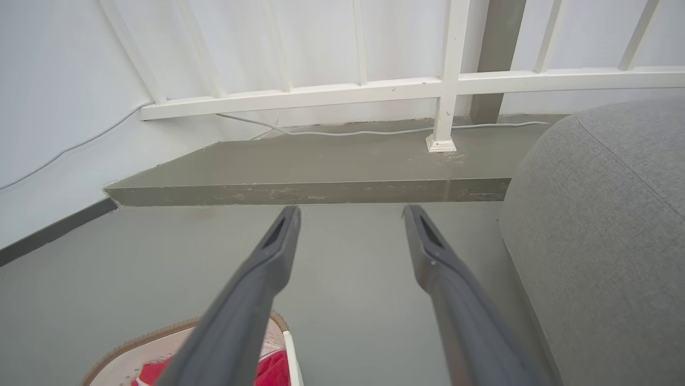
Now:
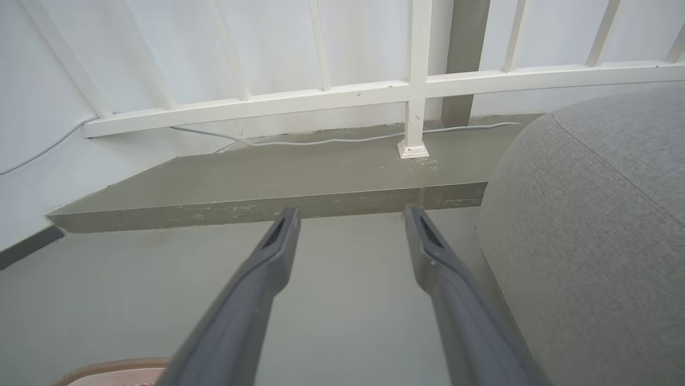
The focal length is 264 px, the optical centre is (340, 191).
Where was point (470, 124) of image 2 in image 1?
[498, 122]
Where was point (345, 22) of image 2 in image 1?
[382, 20]
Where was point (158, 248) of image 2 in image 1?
[202, 222]
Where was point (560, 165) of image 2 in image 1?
[579, 160]
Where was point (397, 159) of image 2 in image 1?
[425, 152]
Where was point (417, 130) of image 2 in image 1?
[446, 125]
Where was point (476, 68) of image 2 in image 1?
[508, 68]
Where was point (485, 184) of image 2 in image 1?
[509, 180]
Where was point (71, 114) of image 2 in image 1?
[131, 99]
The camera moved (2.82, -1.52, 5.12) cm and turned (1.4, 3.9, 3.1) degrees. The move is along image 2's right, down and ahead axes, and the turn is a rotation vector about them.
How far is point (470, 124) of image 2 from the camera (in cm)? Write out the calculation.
In image 1: (498, 122)
Lens distortion: small
Corrected for the turn = (498, 122) rotated by (-1.4, -3.9, -3.1) degrees = (470, 124)
Disparity in x = 470 - 470 = 0 px, too small to triangulate
Estimated depth ≈ 80.7 cm
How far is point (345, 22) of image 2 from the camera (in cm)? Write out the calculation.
In image 1: (382, 20)
Lens distortion: small
Corrected for the turn = (382, 20) rotated by (-1.4, -3.9, -3.1) degrees = (354, 29)
Disparity in x = 354 - 345 = 9 px, too small to triangulate
Estimated depth ≈ 72.5 cm
